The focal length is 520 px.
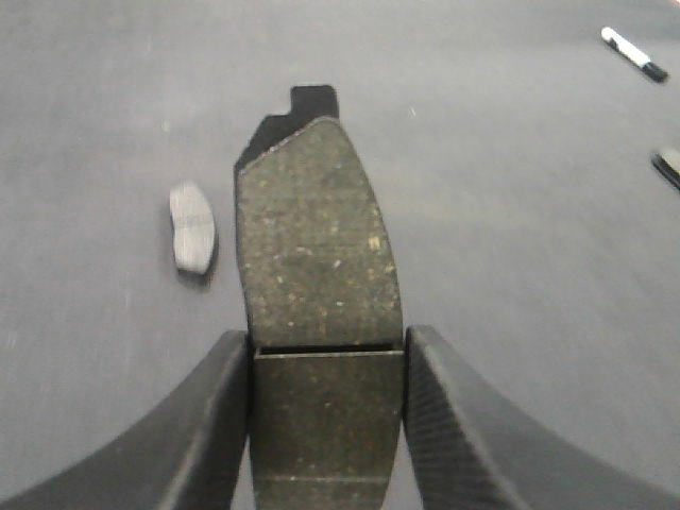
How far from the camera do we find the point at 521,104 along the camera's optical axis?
647 mm

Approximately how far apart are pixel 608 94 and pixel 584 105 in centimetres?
5.7

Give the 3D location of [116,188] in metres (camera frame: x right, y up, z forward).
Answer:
(-0.189, 0.041, 0.478)

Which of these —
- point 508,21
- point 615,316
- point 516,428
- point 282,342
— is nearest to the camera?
point 516,428

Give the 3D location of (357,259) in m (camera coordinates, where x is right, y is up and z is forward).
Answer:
(0.007, -0.006, 0.120)

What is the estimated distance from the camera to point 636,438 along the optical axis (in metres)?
0.356

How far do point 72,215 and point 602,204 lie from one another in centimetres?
49.5

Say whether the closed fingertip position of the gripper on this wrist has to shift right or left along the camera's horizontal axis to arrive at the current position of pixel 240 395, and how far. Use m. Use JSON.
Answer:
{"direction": "left", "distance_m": 0.017}

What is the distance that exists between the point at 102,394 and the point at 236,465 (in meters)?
0.279

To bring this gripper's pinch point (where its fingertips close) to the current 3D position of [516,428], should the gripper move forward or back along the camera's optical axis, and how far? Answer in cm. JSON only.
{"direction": "back", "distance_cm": 4.2}

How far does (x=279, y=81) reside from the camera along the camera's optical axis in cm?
63.6

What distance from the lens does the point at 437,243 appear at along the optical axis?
0.466 m

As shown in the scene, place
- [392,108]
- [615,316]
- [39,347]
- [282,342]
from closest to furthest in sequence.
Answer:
[282,342], [39,347], [615,316], [392,108]

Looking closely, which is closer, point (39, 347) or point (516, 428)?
point (516, 428)

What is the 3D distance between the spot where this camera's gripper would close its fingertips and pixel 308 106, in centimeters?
6.5

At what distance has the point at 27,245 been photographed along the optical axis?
42.3 cm

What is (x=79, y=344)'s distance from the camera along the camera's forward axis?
367 millimetres

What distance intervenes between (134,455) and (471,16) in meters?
0.876

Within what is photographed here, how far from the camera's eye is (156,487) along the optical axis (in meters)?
0.063

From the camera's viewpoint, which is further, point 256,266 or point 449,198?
point 449,198

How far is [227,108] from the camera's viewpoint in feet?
1.915

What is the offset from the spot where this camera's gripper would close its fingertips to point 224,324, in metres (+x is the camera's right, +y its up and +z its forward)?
(-0.075, -0.037, 0.268)

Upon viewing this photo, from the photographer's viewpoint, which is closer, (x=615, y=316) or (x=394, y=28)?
(x=615, y=316)

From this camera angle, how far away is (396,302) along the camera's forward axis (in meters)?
0.120

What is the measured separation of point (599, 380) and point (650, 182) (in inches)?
10.83

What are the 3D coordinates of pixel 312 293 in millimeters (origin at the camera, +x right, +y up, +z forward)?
(-3, -14, 119)

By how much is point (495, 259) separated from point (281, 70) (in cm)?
36.1
